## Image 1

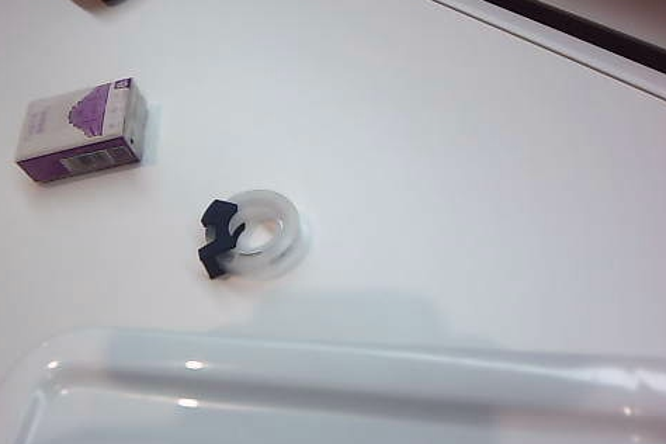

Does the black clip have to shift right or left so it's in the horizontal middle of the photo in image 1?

Right.

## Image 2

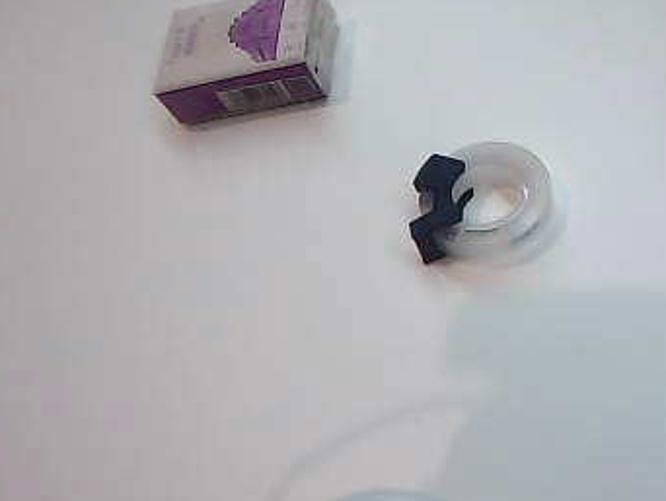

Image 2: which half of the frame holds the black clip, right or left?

Right.

